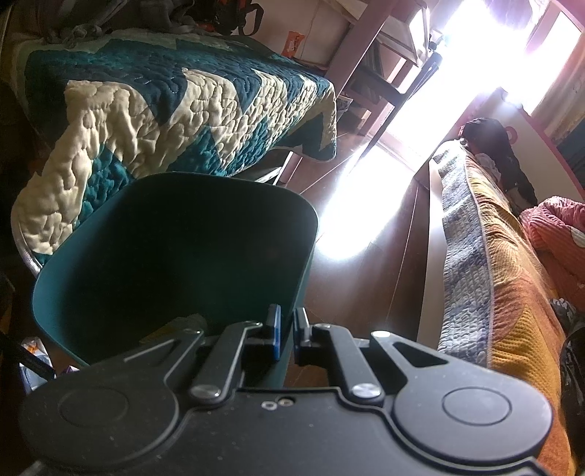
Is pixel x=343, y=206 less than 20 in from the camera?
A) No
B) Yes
A) No
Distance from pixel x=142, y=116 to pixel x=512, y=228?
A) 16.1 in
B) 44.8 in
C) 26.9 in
C) 26.9 in
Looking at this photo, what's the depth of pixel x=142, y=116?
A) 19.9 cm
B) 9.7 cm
A) 19.9 cm
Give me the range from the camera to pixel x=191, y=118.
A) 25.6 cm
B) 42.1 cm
A) 25.6 cm
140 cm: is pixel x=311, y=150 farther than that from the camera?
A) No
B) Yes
A) No
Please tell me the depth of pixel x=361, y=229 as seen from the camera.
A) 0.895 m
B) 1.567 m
A) 0.895 m
